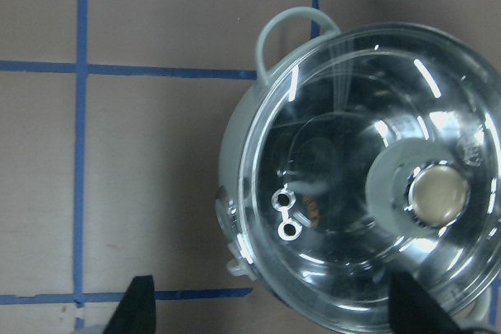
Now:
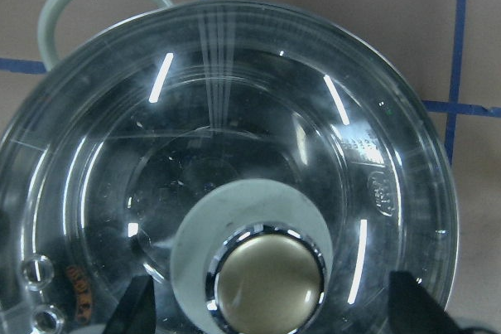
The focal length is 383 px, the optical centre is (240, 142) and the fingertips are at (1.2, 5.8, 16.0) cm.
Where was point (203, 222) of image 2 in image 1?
[385, 165]
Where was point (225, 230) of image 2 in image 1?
[401, 168]
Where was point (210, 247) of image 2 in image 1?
[394, 179]
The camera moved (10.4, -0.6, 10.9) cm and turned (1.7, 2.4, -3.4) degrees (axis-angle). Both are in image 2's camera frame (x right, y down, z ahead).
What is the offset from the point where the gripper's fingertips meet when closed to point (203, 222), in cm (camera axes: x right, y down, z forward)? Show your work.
In image 1: (385, 165)
Lens distortion: small
Without the rotation = (385, 165) rotated by (-1.7, -2.4, 3.4) degrees = (365, 184)
Disparity in x = 365 - 203 = 162 px
Pixels from centre = 365 - 240 = 125 px
Depth = (focal length · move right - pixels from centre · move ahead) / disparity = (383 · 10.4 - 125 · 10.9) / 162 = (3983.2 - 1362.5) / 162 = 2620.7 / 162 = 16.2 cm
Right of the camera = (x - centre x) · depth / focal length = (203 - 240) · 16.2 / 383 = -1.6 cm
Down from the camera = (y - centre y) · depth / focal length = (222 - 142) · 16.2 / 383 = 3.4 cm
From the fingertips = (right, down, depth) - fingertips = (-1.6, 3.4, 16.2) - (1.2, 5.8, 16.0) = (-2.8, -2.4, 0.2) cm
Between the fingers? no
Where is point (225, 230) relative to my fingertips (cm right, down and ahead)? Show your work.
In image 1: (401, 168)
Lens distortion: small
Without the rotation = (401, 168) rotated by (-1.7, -2.4, 3.4) degrees = (381, 188)
Disparity in x = 381 - 225 = 156 px
Pixels from centre = 381 - 240 = 141 px
Depth = (focal length · move right - pixels from centre · move ahead) / disparity = (383 · 10.4 - 141 · 10.9) / 156 = (3983.2 - 1536.9) / 156 = 2446.3 / 156 = 15.7 cm
Right of the camera = (x - centre x) · depth / focal length = (225 - 240) · 15.7 / 383 = -0.6 cm
Down from the camera = (y - centre y) · depth / focal length = (230 - 142) · 15.7 / 383 = 3.6 cm
From the fingertips = (right, down, depth) - fingertips = (-0.6, 3.6, 15.7) - (1.2, 5.8, 16.0) = (-1.8, -2.2, -0.3) cm
Between the fingers? no
